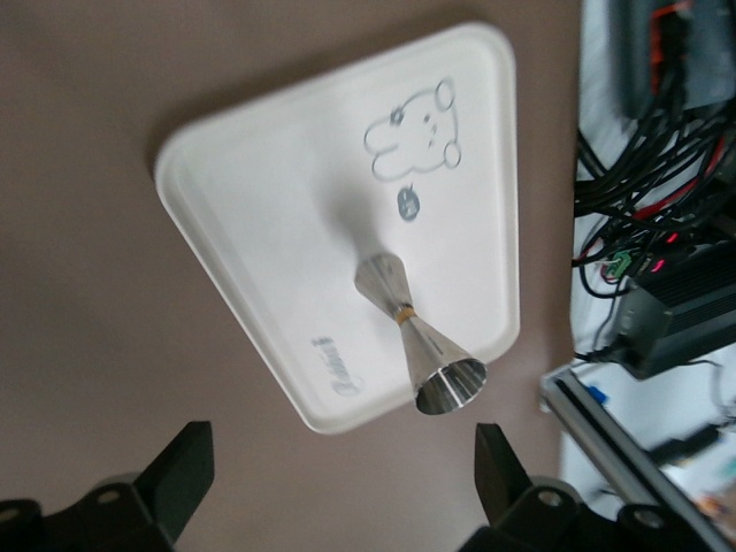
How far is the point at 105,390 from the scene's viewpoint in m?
0.32

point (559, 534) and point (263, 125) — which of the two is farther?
point (263, 125)

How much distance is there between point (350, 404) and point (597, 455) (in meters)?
0.27

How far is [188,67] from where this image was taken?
0.22 m

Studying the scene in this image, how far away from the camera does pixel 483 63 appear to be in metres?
0.27

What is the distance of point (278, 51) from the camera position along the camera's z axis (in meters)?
0.23

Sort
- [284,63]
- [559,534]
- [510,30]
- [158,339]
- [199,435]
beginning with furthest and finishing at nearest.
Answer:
[158,339]
[510,30]
[284,63]
[199,435]
[559,534]

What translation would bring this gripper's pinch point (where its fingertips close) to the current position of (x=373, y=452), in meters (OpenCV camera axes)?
(0.012, 0.128, 0.329)

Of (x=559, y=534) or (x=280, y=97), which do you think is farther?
(x=280, y=97)

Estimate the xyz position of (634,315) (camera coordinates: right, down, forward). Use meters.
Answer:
(0.292, 0.039, 0.492)

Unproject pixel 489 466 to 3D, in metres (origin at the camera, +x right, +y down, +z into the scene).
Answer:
(0.034, 0.054, 0.130)

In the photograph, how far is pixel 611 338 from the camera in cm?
52.9

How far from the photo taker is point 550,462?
27.43 inches

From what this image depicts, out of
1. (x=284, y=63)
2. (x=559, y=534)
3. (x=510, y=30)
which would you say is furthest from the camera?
(x=510, y=30)

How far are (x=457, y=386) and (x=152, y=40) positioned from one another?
9.51 inches

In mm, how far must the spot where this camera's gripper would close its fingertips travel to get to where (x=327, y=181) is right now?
171

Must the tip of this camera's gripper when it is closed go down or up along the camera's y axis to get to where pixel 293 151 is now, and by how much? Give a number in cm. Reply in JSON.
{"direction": "up", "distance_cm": 13.8}

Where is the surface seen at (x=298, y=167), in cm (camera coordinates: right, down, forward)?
(-4.4, -6.8, 26.8)

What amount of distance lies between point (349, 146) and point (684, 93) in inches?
9.08

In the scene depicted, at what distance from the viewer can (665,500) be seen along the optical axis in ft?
1.36

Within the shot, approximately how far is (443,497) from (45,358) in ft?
1.74

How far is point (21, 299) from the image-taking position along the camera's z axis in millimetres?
260

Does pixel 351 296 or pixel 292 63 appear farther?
pixel 351 296

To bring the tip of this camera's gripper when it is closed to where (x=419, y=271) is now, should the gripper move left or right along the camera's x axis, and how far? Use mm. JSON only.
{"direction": "right", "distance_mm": 48}

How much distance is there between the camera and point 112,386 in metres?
0.32

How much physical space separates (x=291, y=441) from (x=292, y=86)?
32.4cm

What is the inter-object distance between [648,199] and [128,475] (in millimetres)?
506
